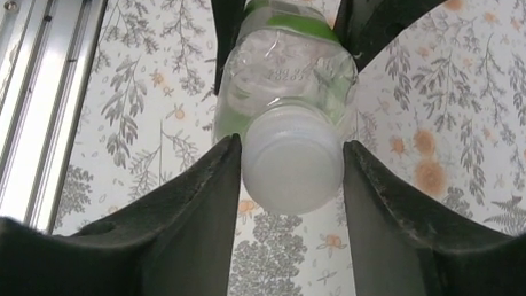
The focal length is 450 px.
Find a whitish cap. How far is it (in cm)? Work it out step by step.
Position in the image: (288, 160)
Edges: (288, 105), (295, 214)
Span in pixels = √((295 − 288)² + (214 − 105)²) = 109 px
Actual span ≈ 3.6 cm
Depth = focal length × actual span / span in pixels = 450 × 3.6 / 109 = 14.9 cm
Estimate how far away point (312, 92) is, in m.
0.168
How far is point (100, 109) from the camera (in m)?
0.422
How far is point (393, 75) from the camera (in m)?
0.551
